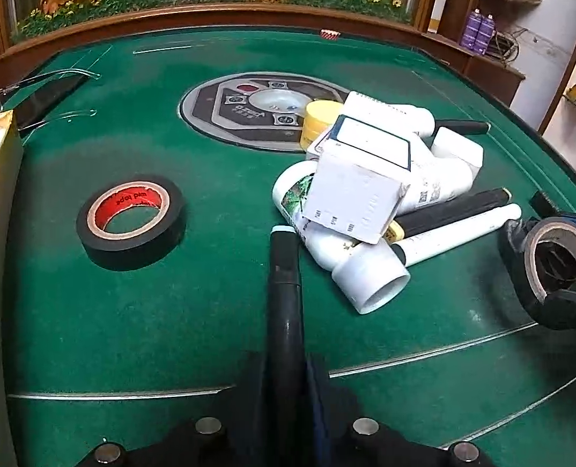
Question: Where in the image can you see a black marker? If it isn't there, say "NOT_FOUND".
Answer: (285,293)

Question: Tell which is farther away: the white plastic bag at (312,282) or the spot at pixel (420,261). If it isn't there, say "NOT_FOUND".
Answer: NOT_FOUND

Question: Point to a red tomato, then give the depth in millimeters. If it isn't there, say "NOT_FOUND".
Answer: NOT_FOUND

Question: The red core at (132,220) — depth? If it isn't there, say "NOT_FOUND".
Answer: 176 mm

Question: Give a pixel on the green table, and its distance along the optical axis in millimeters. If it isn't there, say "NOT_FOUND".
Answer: (180,325), 135 mm

